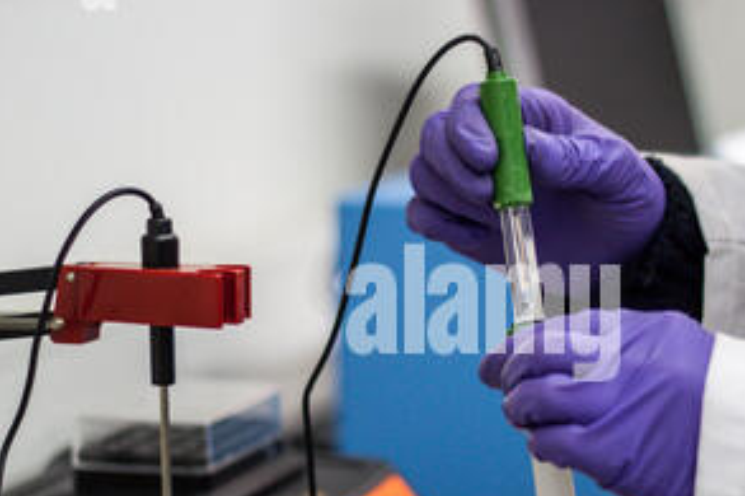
The distance from the blue plastic box at pixel (438, 385) to the black cable at pixel (339, 324) is 51 cm.
The purple latex glove at pixel (563, 184) sits 91 cm from the camera.
Of the glass test tube at pixel (527, 314) and pixel (369, 90), the one with the larger depth is pixel (369, 90).
